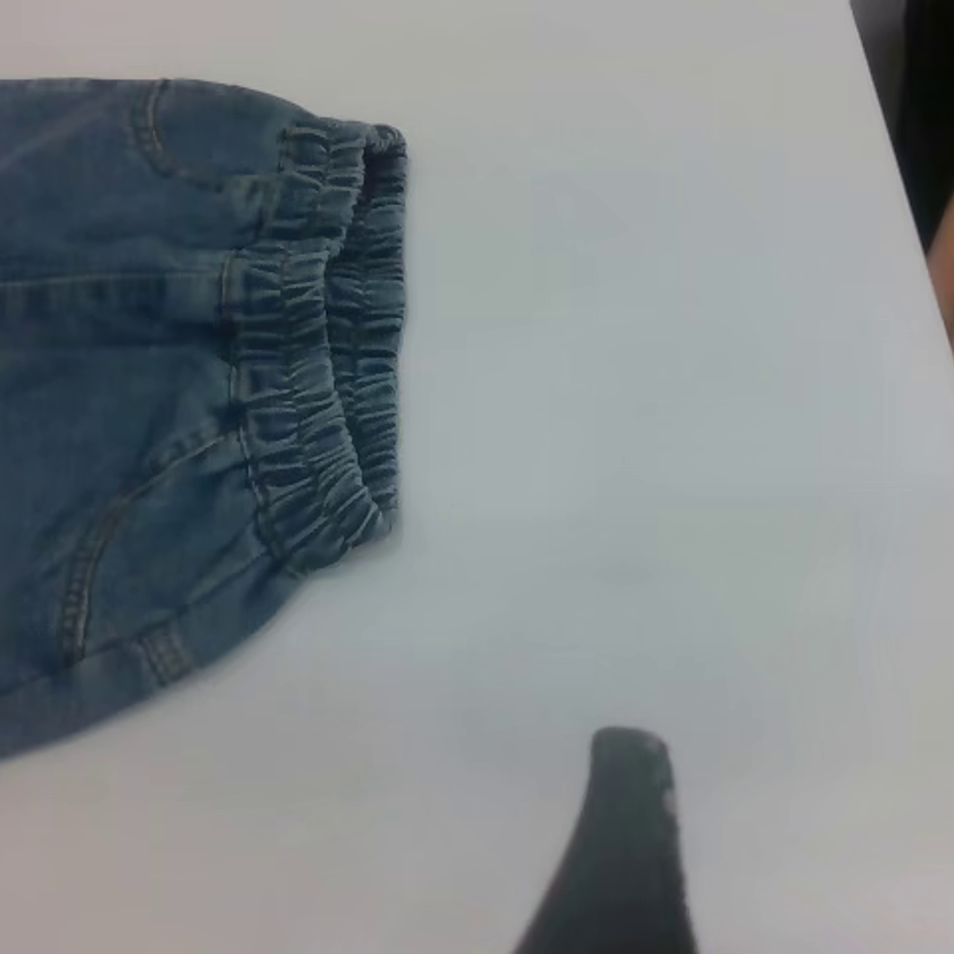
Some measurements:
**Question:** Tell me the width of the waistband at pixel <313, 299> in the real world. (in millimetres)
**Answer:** 69 mm.

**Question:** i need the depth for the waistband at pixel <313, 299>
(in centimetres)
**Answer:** 52 cm.

